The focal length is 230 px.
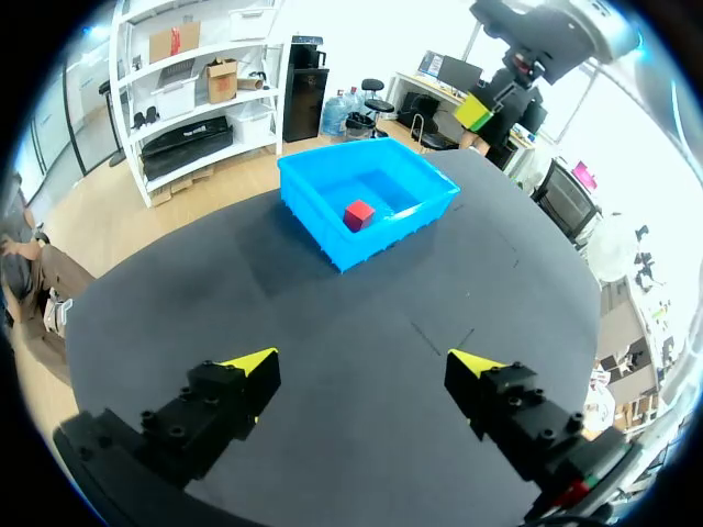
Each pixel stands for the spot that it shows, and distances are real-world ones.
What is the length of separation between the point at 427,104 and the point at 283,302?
297.8cm

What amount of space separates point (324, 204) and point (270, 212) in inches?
4.73

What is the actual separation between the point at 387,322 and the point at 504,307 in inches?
7.88

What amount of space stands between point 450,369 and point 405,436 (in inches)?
6.02

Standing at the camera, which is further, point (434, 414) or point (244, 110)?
point (244, 110)

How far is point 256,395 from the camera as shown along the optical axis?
0.258ft

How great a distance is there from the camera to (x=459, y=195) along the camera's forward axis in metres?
0.450

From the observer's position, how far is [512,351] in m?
0.266

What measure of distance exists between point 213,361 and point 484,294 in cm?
36.4

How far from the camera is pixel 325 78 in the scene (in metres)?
1.355

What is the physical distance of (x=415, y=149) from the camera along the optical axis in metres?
2.142

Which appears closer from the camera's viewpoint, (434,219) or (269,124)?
(434,219)

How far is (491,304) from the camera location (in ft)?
1.000

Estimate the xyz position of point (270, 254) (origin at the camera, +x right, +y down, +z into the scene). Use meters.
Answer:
(-0.114, -0.018, 0.273)

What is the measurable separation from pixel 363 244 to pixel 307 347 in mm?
125

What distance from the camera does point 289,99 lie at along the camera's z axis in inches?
53.74

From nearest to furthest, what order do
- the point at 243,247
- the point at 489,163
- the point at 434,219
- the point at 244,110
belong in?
the point at 243,247
the point at 434,219
the point at 489,163
the point at 244,110

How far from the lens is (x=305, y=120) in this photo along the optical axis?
5.322 ft

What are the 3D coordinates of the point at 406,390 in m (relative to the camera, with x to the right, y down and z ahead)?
(0.047, 0.128, 0.217)

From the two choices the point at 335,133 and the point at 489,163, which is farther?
the point at 335,133

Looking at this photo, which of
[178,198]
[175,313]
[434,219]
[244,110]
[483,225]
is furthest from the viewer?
[244,110]

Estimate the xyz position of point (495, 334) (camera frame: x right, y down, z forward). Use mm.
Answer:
(188, 92, 277)

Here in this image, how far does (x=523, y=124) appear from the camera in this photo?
159.9 cm
